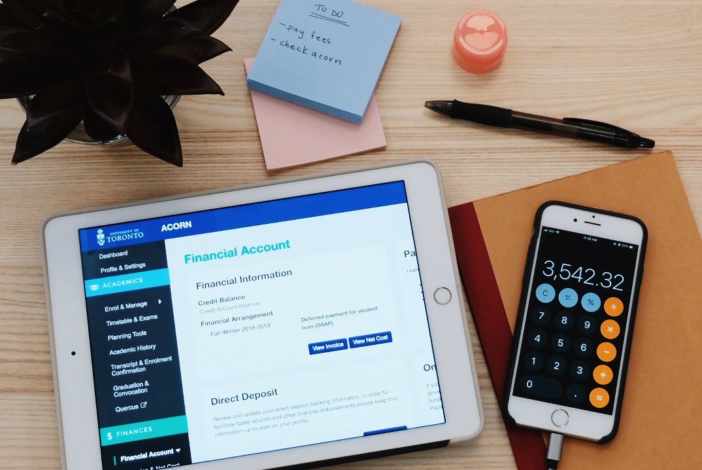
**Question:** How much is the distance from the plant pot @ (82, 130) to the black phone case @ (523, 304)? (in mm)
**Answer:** About 275 millimeters, straight-line.

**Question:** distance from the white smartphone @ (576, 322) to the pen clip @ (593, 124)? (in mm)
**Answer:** About 121 millimeters apart.

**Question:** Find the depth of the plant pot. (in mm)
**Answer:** Roughly 518 millimeters from the viewpoint.

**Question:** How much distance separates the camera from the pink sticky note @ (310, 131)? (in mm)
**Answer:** About 561 millimeters from the camera.

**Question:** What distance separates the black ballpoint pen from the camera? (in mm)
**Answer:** The depth is 560 millimeters.

